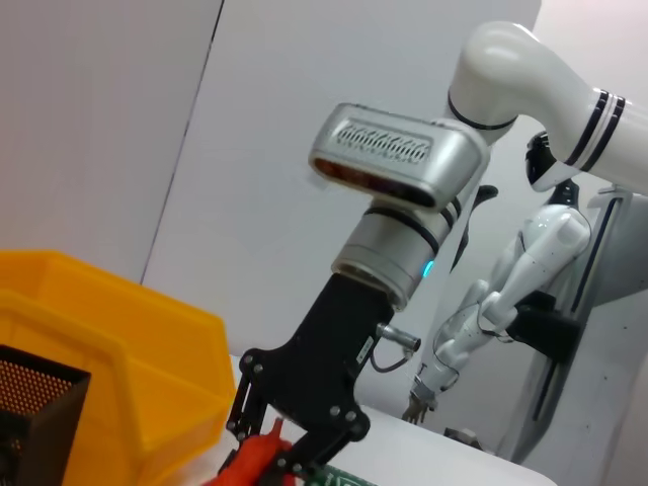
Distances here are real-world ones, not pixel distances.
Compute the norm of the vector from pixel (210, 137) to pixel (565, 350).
Best guess: 1.66 m.

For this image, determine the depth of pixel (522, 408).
Pixel (522, 408) sits about 2.18 m away.

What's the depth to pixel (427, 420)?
Roughly 2.57 m.

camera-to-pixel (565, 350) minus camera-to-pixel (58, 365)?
About 1.75 m further away.

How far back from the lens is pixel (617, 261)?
Approximately 2.01 m.

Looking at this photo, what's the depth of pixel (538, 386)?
The camera is 2.13 m from pixel (538, 386).

